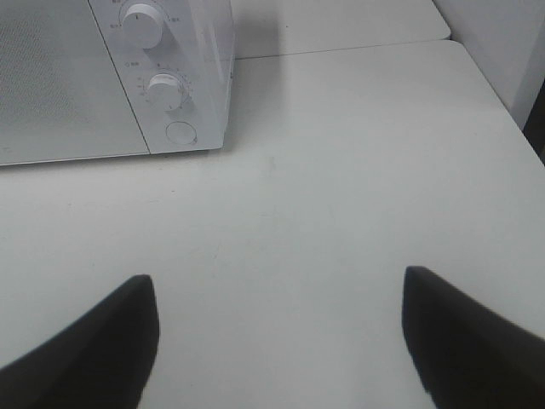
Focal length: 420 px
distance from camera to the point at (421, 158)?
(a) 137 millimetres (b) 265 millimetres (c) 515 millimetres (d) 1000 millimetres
(c)
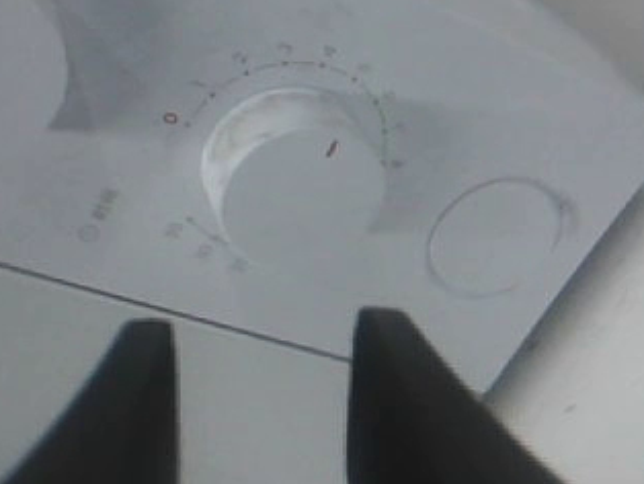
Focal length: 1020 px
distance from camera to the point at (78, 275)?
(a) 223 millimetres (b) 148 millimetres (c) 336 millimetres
(a)
